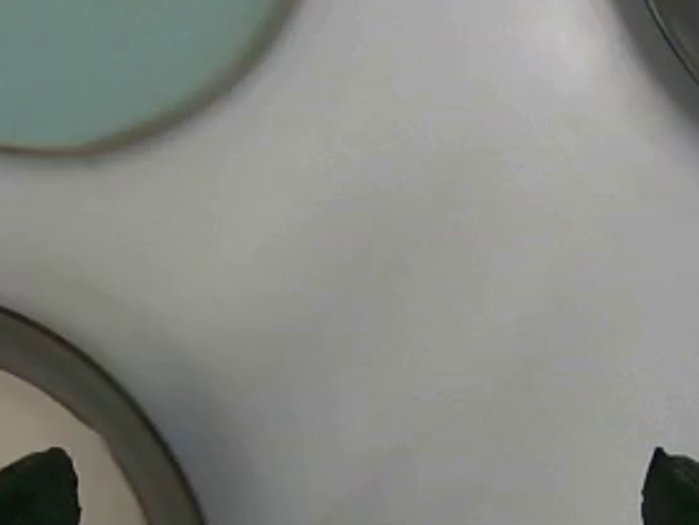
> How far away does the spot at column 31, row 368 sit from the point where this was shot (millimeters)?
352 mm
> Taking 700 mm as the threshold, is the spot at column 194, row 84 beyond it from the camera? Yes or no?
no
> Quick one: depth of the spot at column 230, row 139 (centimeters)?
35.0 cm
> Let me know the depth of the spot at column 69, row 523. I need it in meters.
0.149 m
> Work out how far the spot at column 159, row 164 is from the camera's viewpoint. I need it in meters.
0.355 m
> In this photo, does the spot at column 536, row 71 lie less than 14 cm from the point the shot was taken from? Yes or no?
no
